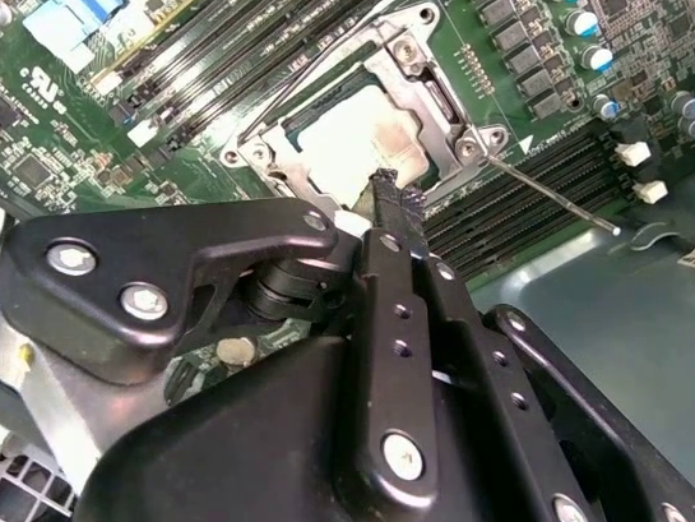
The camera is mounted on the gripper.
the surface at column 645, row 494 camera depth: 81 mm.
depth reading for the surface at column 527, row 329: 117 mm.
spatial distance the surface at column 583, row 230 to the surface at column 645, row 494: 166 mm.
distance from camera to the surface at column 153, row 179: 214 mm.
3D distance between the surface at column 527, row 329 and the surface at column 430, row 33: 119 mm.
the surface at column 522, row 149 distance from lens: 207 mm.
